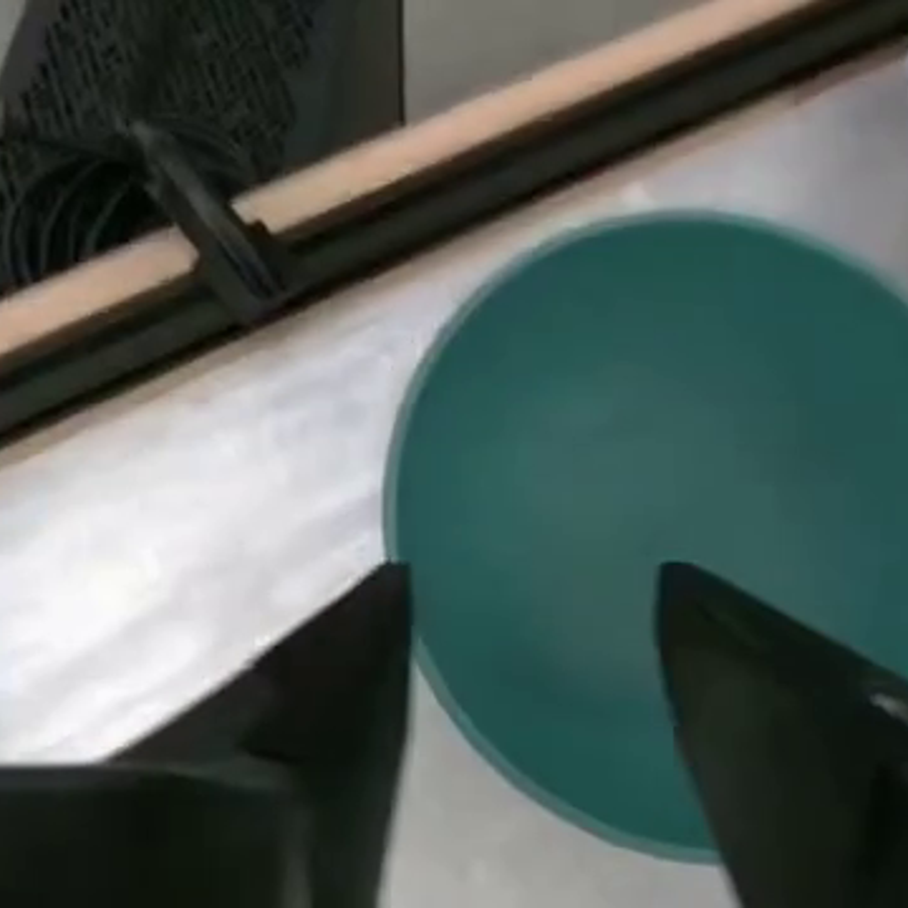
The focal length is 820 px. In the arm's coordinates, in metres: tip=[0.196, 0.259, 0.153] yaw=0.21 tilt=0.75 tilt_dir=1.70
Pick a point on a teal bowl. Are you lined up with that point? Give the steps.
Teal bowl: at (717, 493)
Going straight down, the gripper lands at: (457, 712)
Gap right in the image ≈ 0.073 m
Gap up in the image ≈ 0.057 m
Image right, in the arm's axes = (cos(yaw), sin(yaw)) = (cos(0.21), sin(0.21)) = (0.978, 0.208)
Image up, in the arm's axes = (-sin(yaw), cos(yaw)) = (-0.208, 0.978)
Move = gap right × image right + gap up × image up = 0.073 × (0.978, 0.208) + 0.057 × (-0.208, 0.978) = (0.060, 0.071) m
Target = tip + move = (0.196, 0.259) + (0.060, 0.071) = (0.256, 0.330) m
Length of the move = √(0.060² + 0.071²) = 0.093 m
Lined up (within 0.02 m)? 0.093 ≥ 0.02, so no
